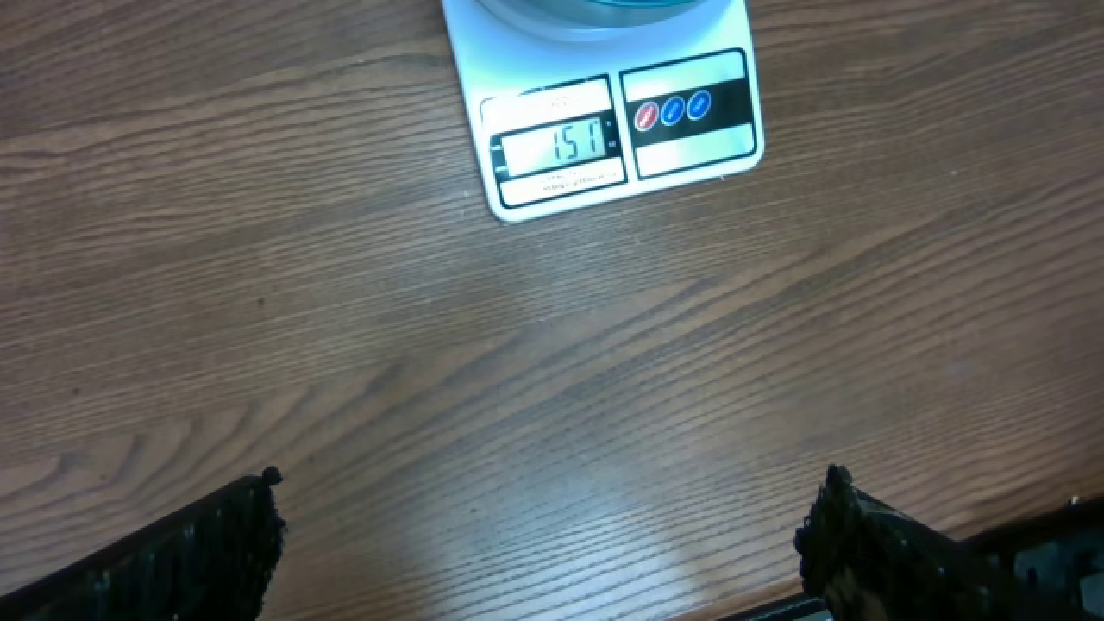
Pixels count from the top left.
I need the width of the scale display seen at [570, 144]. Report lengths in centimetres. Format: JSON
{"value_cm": 2.1}

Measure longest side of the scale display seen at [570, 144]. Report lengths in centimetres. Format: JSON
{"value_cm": 5.1}

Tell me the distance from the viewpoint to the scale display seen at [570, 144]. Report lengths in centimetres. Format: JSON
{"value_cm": 29.2}

